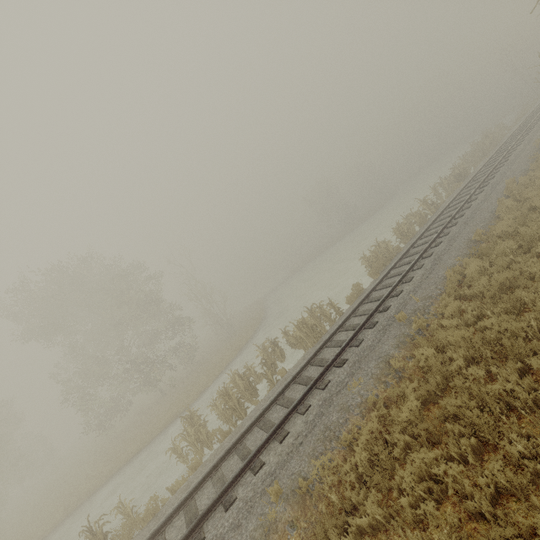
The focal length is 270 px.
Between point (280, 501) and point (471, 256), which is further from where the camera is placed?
point (471, 256)

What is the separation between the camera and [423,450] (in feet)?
16.6

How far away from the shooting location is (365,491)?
17.5ft

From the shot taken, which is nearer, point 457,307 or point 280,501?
point 280,501

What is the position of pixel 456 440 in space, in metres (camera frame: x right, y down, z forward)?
(3.53, 3.24, 5.12)

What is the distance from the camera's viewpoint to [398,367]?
763cm

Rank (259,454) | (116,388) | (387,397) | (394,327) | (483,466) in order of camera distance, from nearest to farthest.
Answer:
(483,466), (387,397), (259,454), (394,327), (116,388)

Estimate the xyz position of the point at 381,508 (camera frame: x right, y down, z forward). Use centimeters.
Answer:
(204, 435, 492)

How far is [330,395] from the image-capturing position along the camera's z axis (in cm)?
809

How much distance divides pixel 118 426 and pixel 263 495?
3312 centimetres

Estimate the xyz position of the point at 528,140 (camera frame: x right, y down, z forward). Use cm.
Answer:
(1806, -905, 1886)

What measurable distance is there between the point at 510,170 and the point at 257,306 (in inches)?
1300

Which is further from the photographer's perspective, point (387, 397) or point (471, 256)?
point (471, 256)

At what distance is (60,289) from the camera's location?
24.8 m

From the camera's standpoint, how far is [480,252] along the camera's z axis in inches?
382

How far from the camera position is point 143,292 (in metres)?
27.3

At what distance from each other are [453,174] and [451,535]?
27.4 m

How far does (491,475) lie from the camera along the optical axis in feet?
13.4

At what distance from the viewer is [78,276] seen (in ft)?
84.0

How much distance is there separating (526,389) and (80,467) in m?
32.9

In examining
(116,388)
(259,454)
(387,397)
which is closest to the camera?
(387,397)
